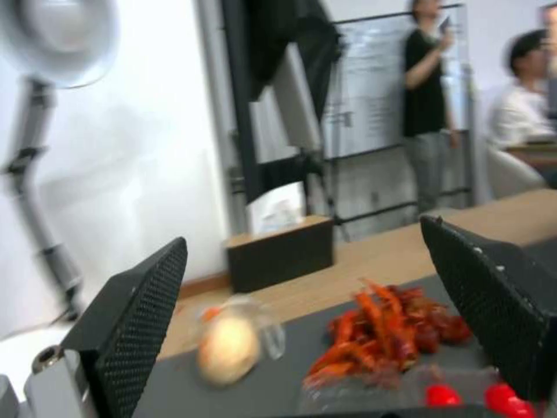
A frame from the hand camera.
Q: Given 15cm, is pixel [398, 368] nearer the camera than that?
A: no
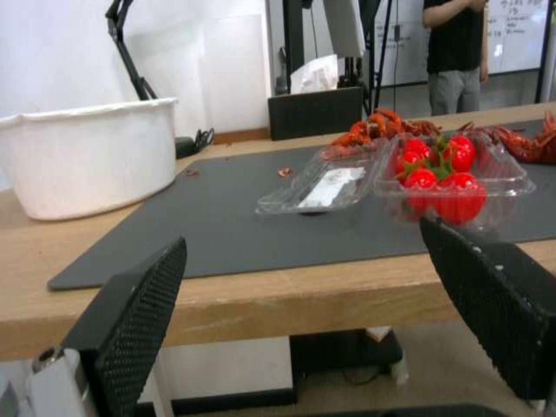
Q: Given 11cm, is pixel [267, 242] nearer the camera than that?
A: no
